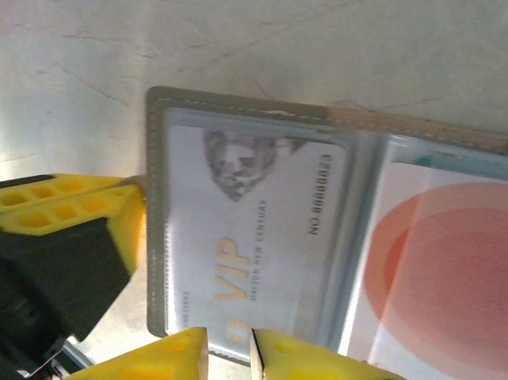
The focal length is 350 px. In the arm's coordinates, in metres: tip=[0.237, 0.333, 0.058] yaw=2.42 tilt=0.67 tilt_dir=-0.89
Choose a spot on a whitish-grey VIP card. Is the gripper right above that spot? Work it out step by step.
Whitish-grey VIP card: pixel (247, 241)
Spot straight below the gripper: (290, 291)
Offset right in the image ~ -0.015 m
Offset up in the image ~ 0.016 m
Image right, in the arm's axes = (cos(yaw), sin(yaw)) = (cos(2.42), sin(2.42)) = (-0.751, 0.661)
Image up, in the arm's axes = (-sin(yaw), cos(yaw)) = (-0.661, -0.751)
Move = offset right * image right + offset up * image up = -0.015 * (-0.751, 0.661) + 0.016 * (-0.661, -0.751) = (0.001, -0.022) m
New position = tip + move = (0.237, 0.333) + (0.001, -0.022) = (0.238, 0.311) m
Length of the move = sqrt(0.001**2 + (-0.022)**2) = 0.022 m
Lined up (within 0.02 m)? 0.022 >= 0.02, so no
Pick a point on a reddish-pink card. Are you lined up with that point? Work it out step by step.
Reddish-pink card: pixel (442, 294)
Spot straight below the gripper: (290, 291)
Offset right in the image ~ 0.042 m
Offset up in the image ~ 0.013 m
Image right, in the arm's axes = (cos(yaw), sin(yaw)) = (cos(2.42), sin(2.42)) = (-0.751, 0.661)
Image up, in the arm's axes = (-sin(yaw), cos(yaw)) = (-0.661, -0.751)
Move = offset right * image right + offset up * image up = 0.042 * (-0.751, 0.661) + 0.013 * (-0.661, -0.751) = (-0.040, 0.018) m
New position = tip + move = (0.237, 0.333) + (-0.040, 0.018) = (0.197, 0.351) m
Length of the move = sqrt((-0.040)**2 + 0.018**2) = 0.044 m
Lined up (within 0.02 m)? 0.044 >= 0.02, so no
